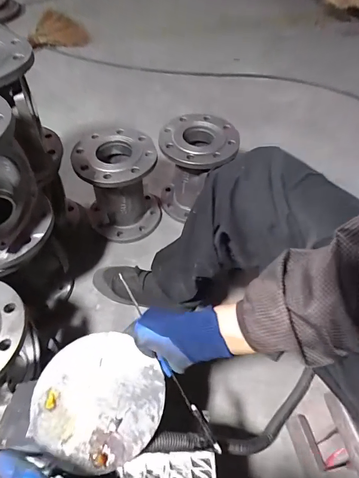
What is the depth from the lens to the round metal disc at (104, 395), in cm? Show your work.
Edges: (97, 333), (97, 476)
True span parallel to the image plane ≈ 18.7 cm
Span in pixels = 476 − 333 = 143 px
Focal length ≈ 340 px
Distance = focal length × true span / span in pixels = 340 × 18.7 / 143 = 44.5 cm
